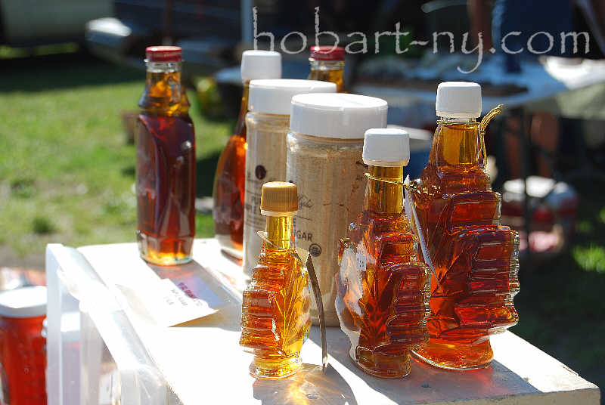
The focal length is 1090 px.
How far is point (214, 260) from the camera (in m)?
0.89
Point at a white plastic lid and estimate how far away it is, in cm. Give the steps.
Pixel: (336, 115)
Edge pixels: (290, 115), (386, 114)
Apparent size = √((386 - 290)² + (115 - 114)²) = 96 px
Actual size ≈ 6.2 cm
Depth = focal length × actual size / apparent size = 1090 × 6.2 / 96 = 70.4 cm
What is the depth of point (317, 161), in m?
0.72
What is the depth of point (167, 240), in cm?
85.2
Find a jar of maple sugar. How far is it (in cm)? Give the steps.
Pixel: (329, 175)
Edge pixels: (315, 323), (336, 94)
Apparent size = √((336 - 315)² + (323 - 94)²) = 230 px
Actual size ≈ 15.2 cm
Depth = focal length × actual size / apparent size = 1090 × 15.2 / 230 = 72.0 cm
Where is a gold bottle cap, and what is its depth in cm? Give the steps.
Pixel: (279, 199)
Edge pixels: (260, 201), (297, 197)
Apparent size = √((297 - 260)² + (201 - 197)²) = 37 px
Actual size ≈ 2.2 cm
Depth = focal length × actual size / apparent size = 1090 × 2.2 / 37 = 64.8 cm
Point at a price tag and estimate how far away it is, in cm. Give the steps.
Pixel: (180, 300)
Edge pixels: (141, 300), (224, 301)
Apparent size = √((224 - 141)² + (301 - 300)²) = 83 px
Actual size ≈ 6.0 cm
Depth = focal length × actual size / apparent size = 1090 × 6.0 / 83 = 78.8 cm
